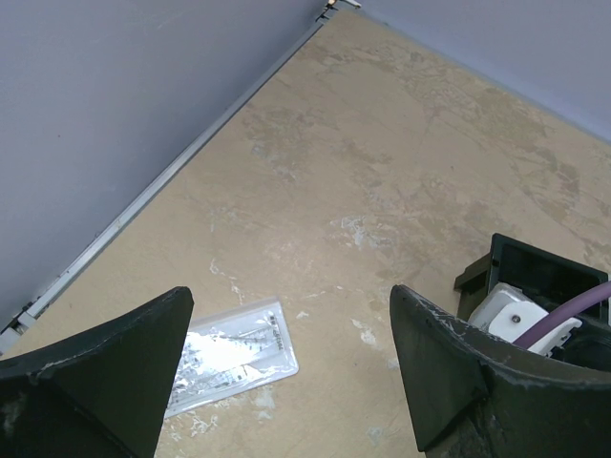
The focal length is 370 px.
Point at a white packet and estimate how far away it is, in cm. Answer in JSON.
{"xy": [229, 355], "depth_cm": 36.5}
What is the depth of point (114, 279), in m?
0.384
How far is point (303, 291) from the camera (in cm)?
40.4
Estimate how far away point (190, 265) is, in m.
0.402
